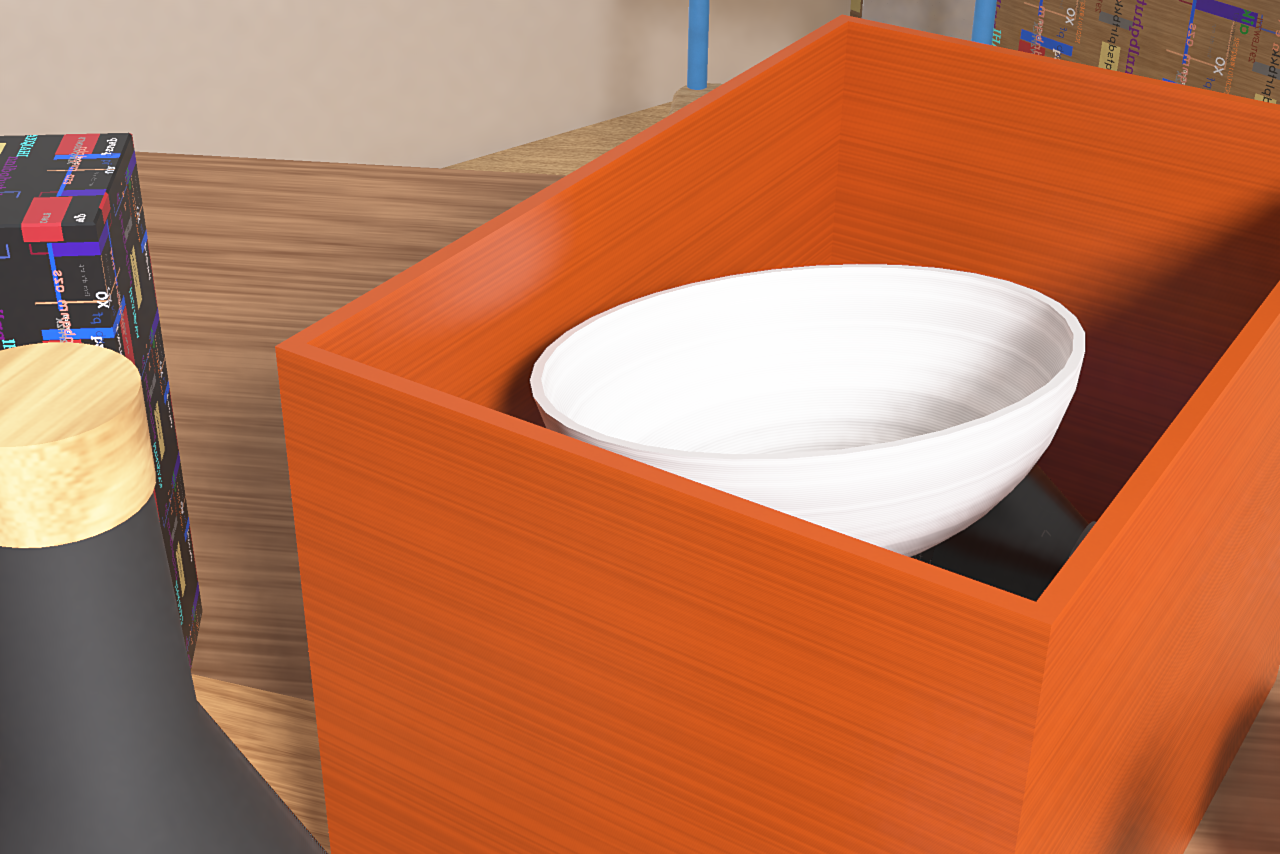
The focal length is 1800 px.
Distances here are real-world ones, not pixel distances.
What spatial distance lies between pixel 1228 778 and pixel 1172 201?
0.666ft

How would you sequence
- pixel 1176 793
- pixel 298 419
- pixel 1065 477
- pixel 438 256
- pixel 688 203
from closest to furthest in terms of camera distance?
pixel 298 419 → pixel 438 256 → pixel 1176 793 → pixel 688 203 → pixel 1065 477

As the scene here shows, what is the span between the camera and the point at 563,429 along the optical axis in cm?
45.4

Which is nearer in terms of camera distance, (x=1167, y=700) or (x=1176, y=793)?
(x=1167, y=700)

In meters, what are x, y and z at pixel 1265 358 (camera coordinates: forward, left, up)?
(0.459, -0.160, 0.017)

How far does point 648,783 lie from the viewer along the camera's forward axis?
1.421 ft

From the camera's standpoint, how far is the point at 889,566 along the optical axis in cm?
36.2

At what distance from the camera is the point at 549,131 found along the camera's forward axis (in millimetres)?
3512

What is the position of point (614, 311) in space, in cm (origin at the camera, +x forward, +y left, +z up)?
(53.1, 0.8, 3.4)

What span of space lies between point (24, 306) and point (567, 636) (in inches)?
9.08

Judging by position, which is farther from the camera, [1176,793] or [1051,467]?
[1051,467]

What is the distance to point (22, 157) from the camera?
58.2 cm

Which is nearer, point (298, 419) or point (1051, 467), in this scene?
point (298, 419)

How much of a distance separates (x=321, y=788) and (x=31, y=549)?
0.381 metres

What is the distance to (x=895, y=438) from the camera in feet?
1.744

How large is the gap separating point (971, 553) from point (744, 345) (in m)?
0.094

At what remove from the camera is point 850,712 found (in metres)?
0.386

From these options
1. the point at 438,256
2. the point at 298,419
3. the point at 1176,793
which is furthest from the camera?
the point at 1176,793

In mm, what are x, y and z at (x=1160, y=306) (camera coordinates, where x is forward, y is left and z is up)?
(630, -182, 42)

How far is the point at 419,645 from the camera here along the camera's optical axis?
459mm

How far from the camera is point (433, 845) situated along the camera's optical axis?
49.5 centimetres

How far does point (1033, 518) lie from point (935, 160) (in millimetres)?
182

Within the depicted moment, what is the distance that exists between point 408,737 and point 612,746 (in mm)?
71
